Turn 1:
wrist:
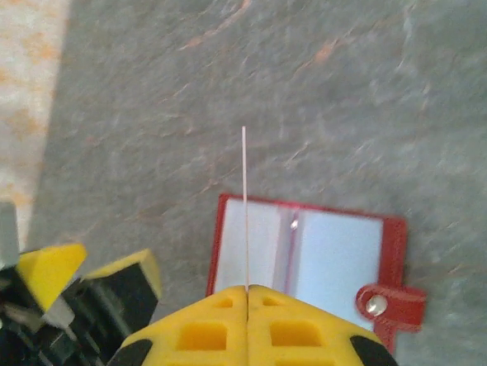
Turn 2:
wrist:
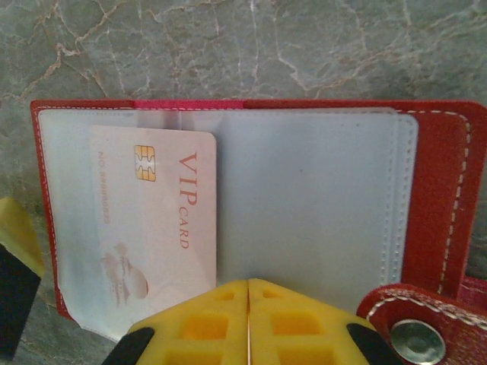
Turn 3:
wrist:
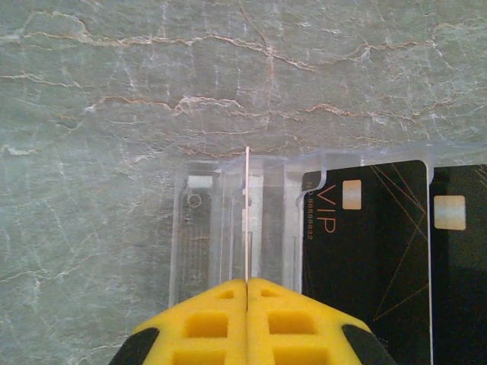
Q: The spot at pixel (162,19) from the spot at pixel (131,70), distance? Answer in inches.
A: around 1.4 in
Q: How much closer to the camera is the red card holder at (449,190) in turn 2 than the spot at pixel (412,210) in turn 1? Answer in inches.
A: 5.2 in
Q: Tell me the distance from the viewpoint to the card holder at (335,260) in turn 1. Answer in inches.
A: around 8.9 in
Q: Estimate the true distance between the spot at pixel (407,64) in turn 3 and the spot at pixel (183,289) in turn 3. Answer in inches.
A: around 8.2 in
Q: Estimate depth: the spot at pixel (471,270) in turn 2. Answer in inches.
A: around 2.8 in
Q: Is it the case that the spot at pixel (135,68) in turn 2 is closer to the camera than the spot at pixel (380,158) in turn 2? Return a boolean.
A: false
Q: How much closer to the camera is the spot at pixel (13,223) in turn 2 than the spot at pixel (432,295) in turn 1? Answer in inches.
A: 2.4 in
